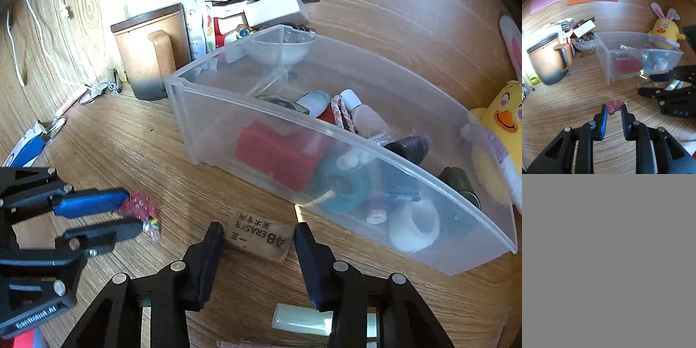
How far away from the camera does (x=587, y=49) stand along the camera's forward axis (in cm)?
25.9

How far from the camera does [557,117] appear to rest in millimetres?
125

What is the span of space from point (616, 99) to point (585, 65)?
0.460 feet

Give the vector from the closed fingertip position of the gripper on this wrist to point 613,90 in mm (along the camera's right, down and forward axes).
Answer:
(0, -27, 34)

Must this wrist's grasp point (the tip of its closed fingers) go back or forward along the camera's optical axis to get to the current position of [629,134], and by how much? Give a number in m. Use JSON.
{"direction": "back", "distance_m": 0.067}

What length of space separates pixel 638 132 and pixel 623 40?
0.928ft

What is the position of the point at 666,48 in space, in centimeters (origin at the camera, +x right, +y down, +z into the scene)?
(21.2, -14.4, 22.7)

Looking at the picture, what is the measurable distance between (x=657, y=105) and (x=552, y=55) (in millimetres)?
234

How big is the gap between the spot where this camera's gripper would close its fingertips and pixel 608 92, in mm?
40

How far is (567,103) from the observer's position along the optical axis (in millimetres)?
146

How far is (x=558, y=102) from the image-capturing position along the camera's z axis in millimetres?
146

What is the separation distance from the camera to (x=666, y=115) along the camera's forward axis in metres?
0.120

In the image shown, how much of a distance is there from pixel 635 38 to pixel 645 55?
166 mm

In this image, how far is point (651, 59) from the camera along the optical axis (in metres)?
0.155

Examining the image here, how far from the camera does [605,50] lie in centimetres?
11.9

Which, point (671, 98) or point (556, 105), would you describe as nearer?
point (671, 98)

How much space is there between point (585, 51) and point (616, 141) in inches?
11.13

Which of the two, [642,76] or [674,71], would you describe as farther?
[642,76]

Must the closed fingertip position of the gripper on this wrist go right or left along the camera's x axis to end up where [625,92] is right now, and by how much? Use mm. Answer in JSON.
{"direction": "right", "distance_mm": 24}

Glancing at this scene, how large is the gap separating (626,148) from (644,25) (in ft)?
1.632

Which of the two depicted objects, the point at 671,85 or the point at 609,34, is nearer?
the point at 671,85

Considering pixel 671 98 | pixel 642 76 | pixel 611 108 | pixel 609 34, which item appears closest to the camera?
pixel 671 98

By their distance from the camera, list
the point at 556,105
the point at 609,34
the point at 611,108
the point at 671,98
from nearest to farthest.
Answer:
the point at 671,98, the point at 611,108, the point at 556,105, the point at 609,34

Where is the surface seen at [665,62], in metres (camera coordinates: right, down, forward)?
(0.153, -0.067, 0.177)

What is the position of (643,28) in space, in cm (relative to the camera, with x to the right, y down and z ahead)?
(17.8, -31.3, 33.1)

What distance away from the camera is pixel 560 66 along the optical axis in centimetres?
16.2

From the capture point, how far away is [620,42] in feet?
0.844
